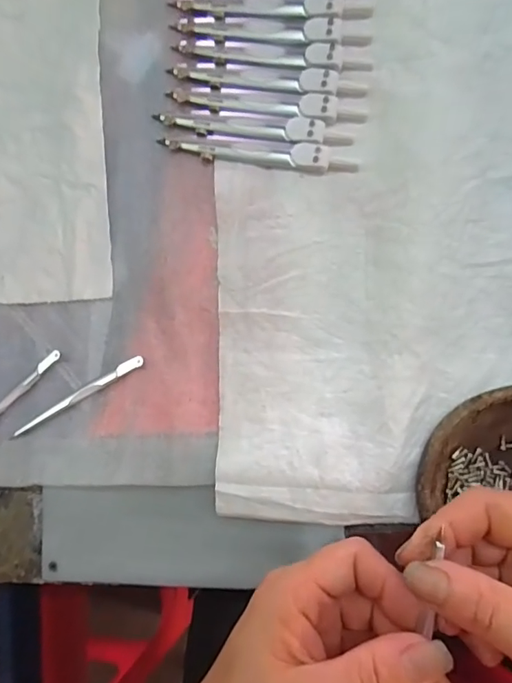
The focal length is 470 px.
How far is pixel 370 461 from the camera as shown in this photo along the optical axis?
0.278 metres

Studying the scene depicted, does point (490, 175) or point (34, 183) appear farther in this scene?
point (34, 183)

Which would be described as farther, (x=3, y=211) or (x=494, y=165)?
(x=3, y=211)

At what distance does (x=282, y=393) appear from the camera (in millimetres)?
294

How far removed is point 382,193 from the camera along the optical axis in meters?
0.289

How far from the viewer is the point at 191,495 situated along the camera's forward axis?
290mm

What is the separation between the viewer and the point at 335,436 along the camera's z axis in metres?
0.281

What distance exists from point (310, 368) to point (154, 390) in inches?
4.00

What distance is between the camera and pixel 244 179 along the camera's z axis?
1.004 ft

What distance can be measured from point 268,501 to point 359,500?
0.054 meters

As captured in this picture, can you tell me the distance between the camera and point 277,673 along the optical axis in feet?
0.628

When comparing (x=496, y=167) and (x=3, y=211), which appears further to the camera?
(x=3, y=211)

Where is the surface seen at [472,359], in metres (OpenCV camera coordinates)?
(0.127, 0.010, 0.277)

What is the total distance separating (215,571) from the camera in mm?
295

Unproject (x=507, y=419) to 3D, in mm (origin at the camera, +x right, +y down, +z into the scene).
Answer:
(144, 45, 271)

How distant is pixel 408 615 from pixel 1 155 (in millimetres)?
370

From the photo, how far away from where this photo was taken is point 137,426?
0.306 meters

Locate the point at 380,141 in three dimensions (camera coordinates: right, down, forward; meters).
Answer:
(0.076, -0.123, 0.291)

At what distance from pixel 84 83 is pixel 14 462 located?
25.8 cm

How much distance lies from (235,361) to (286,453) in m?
0.066

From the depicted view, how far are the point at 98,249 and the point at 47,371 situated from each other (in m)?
0.090
